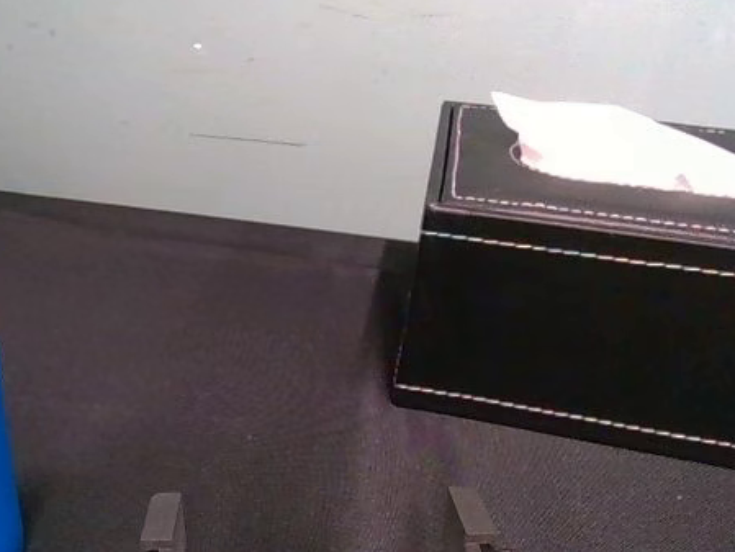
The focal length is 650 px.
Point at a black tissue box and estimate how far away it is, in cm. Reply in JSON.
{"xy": [614, 315], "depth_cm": 22.9}
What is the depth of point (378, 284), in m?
0.360
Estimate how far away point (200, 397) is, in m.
0.283
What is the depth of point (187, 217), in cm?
41.7
